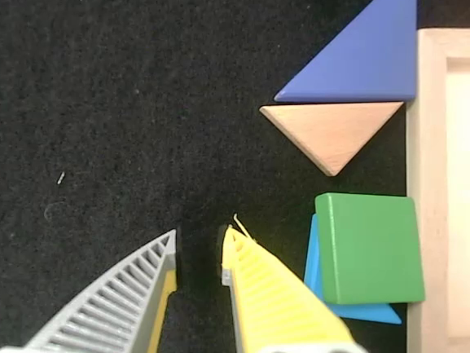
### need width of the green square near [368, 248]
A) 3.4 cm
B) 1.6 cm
A)

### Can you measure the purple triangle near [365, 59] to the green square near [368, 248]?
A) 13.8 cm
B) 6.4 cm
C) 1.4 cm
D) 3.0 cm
B)

